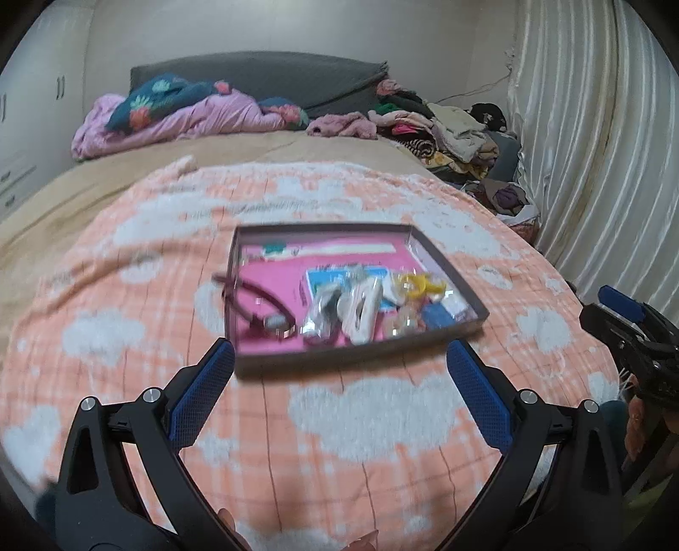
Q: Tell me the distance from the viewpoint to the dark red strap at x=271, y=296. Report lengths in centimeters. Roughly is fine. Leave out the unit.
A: 25
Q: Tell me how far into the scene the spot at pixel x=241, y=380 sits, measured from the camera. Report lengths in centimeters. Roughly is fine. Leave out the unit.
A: 22
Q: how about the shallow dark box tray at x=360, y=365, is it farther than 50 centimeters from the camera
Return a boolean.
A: False
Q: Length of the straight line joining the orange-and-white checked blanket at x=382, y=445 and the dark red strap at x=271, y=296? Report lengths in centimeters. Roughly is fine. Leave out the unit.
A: 17
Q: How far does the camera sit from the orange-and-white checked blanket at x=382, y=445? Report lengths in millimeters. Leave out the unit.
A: 192
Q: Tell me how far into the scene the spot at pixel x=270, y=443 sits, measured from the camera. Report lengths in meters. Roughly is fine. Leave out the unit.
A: 0.18
